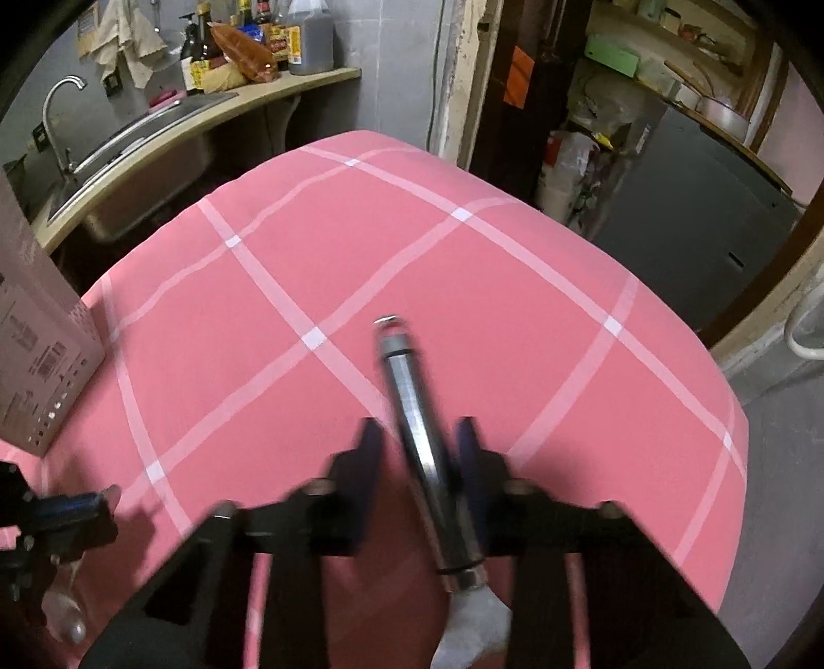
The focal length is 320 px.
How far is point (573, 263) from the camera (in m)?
0.160
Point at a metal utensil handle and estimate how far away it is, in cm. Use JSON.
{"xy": [436, 479], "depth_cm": 10.1}
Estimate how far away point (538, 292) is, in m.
0.149
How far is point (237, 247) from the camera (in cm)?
17.4
